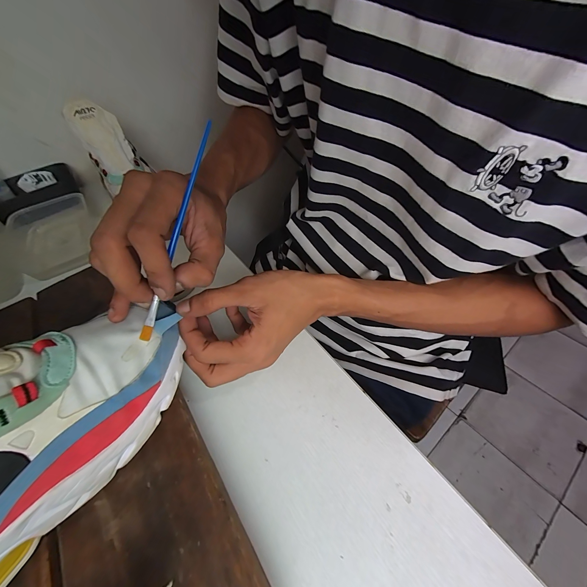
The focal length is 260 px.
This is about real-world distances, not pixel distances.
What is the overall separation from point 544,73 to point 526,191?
5.9cm

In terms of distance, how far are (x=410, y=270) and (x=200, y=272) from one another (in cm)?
20.6

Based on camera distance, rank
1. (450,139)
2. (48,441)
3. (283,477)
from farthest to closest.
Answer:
1. (283,477)
2. (450,139)
3. (48,441)

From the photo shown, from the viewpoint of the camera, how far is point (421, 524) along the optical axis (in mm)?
189

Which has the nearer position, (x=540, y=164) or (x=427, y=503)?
(x=540, y=164)

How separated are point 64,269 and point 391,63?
494 mm

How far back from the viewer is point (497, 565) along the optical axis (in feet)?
0.573

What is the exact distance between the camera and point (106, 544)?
163 mm

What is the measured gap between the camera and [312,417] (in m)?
0.242

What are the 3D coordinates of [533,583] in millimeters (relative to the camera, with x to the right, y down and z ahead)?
(158, 190, 168)

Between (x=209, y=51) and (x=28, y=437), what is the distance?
78.5 centimetres

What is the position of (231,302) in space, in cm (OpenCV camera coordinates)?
(-5.3, 0.8, 21.6)

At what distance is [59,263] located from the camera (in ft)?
1.283

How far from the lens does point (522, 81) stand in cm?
13.4

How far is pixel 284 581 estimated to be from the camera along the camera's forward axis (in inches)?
6.83

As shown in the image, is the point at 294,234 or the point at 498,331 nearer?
the point at 498,331

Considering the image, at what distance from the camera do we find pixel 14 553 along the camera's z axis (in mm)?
147

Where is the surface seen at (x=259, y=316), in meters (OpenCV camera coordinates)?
(-0.029, 0.019, 0.217)

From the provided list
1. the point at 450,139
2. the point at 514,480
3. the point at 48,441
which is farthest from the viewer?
the point at 514,480

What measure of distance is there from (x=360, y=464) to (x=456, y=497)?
0.073 m

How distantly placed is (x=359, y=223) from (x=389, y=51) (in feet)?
0.504

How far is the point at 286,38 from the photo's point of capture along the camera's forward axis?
8.83 inches
